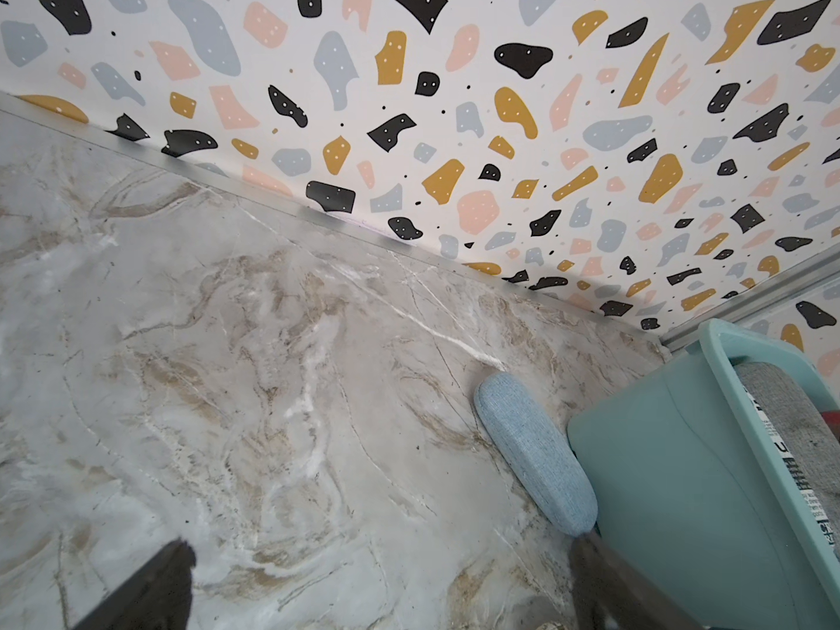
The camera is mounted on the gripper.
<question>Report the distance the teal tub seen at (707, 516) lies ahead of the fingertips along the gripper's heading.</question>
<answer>15.0 cm</answer>
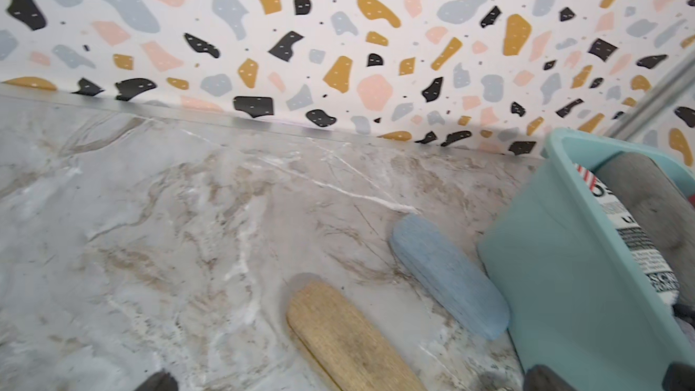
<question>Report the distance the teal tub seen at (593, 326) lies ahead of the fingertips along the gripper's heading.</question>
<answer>16.3 cm</answer>
